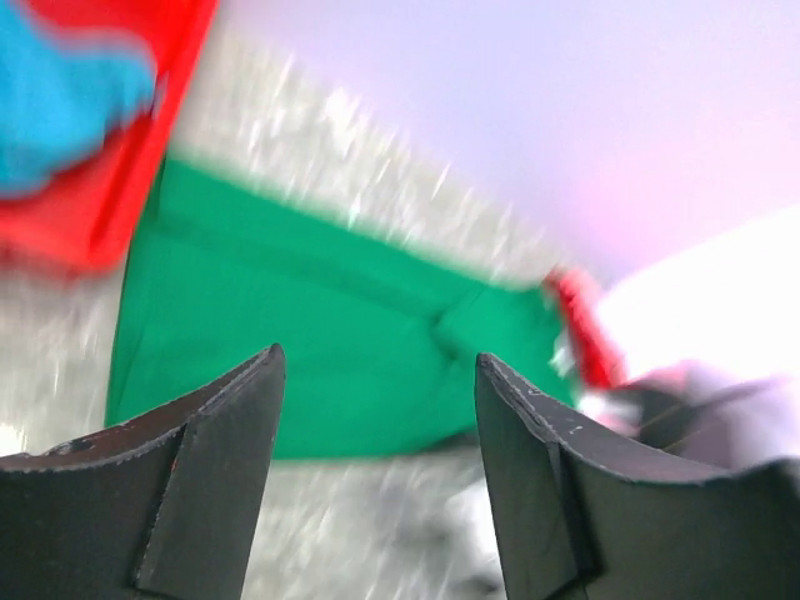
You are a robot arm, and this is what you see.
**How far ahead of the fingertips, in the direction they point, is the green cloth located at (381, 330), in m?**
0.255

